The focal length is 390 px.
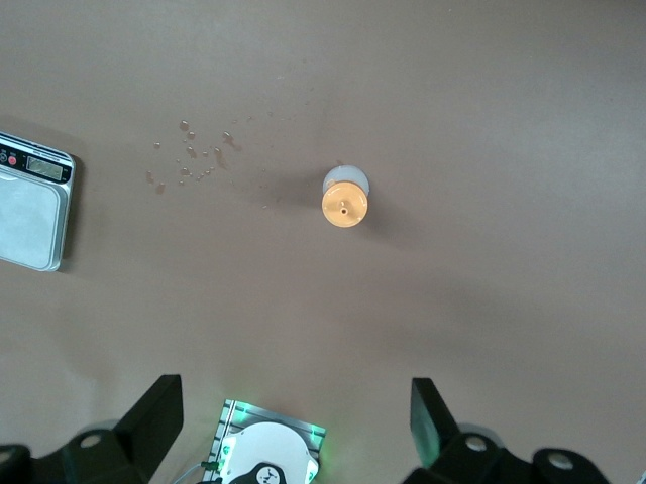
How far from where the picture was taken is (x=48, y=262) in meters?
0.627

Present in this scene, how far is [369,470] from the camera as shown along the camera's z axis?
0.743 m

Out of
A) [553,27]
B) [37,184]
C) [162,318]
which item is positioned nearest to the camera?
[553,27]

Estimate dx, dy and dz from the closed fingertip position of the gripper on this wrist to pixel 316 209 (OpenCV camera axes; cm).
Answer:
(-0.3, -11.4, 45.1)

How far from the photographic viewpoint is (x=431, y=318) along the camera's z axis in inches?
25.68

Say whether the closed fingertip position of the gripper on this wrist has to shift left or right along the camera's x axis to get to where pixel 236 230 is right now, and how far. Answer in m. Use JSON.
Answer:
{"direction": "left", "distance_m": 0.133}

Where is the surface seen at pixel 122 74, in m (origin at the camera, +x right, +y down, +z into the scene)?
(-0.303, -0.254, 0.578)

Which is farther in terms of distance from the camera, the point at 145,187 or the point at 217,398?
the point at 217,398

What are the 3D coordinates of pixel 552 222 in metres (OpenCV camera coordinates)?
(0.351, -0.033, 0.600)

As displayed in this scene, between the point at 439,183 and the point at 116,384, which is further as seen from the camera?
the point at 116,384

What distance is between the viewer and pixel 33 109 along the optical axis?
59.9 cm

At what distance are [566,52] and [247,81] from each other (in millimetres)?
452

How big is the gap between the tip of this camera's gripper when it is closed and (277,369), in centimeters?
56.1

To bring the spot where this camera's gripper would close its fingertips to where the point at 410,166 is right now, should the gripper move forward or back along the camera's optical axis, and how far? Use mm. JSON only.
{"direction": "forward", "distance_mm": 426}

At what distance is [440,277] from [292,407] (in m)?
0.359

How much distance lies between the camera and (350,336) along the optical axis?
669mm

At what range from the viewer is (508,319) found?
645 millimetres

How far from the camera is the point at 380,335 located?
0.666m

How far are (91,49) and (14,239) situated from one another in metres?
0.321

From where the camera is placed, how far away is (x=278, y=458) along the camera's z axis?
661 millimetres

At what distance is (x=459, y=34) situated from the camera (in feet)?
1.769

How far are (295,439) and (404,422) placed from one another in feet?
0.661

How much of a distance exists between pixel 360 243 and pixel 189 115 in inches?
12.93

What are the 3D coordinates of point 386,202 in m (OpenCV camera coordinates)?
(0.094, -0.065, 0.606)

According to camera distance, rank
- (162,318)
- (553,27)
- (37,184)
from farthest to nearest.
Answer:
(162,318), (37,184), (553,27)

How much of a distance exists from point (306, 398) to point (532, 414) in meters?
0.405
